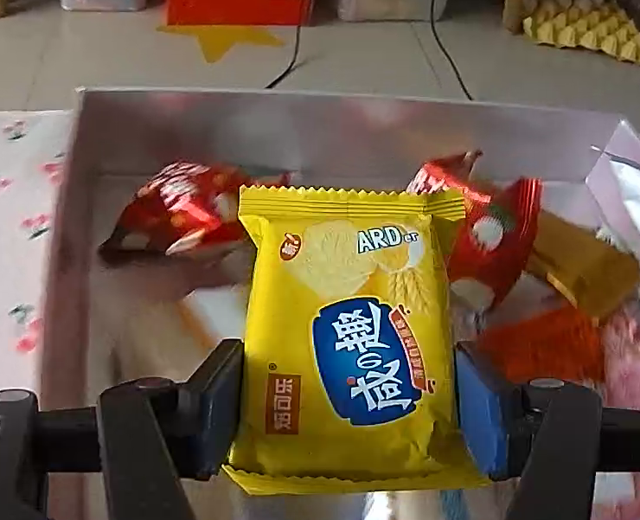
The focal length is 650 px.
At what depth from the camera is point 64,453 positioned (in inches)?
3.63

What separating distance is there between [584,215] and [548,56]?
86.8 cm

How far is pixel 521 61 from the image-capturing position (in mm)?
1020

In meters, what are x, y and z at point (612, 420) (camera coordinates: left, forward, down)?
(-0.046, 0.093, 0.026)

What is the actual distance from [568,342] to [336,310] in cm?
10.0

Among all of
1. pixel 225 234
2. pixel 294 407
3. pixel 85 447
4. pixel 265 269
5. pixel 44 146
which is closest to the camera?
pixel 85 447

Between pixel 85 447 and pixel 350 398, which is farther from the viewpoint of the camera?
pixel 350 398

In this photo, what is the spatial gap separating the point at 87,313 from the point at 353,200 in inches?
3.97

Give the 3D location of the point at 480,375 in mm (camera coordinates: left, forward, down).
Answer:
(-30, 119, 22)

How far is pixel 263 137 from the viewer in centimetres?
25.8

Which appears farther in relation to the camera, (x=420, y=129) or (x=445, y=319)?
(x=420, y=129)

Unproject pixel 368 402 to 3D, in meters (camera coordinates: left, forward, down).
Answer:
(-0.010, 0.140, 0.032)

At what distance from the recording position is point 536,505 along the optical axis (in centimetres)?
6.9

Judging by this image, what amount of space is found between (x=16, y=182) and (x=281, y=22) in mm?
786

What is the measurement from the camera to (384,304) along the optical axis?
6.06 inches

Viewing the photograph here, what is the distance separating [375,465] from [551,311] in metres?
0.11

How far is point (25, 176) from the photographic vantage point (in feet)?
0.83

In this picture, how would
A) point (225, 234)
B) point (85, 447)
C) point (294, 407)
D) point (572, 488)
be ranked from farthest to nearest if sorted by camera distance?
point (225, 234)
point (294, 407)
point (85, 447)
point (572, 488)

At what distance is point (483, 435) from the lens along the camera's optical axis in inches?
4.27

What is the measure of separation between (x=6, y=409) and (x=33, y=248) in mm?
158

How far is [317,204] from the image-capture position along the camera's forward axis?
17.1 centimetres

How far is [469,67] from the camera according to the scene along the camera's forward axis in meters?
0.98

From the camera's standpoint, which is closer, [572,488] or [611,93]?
[572,488]
